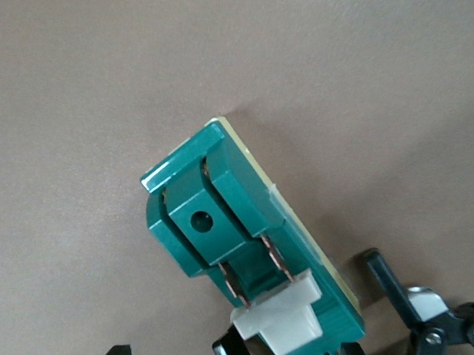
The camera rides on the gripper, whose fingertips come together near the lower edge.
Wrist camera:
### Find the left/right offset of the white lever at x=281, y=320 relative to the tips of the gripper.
Seen from the wrist camera, the white lever at x=281, y=320 is offset from the fingertips by 1.9 centimetres right.

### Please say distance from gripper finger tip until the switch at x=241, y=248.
The separation between the fingertips and the switch at x=241, y=248 measures 5.6 centimetres.

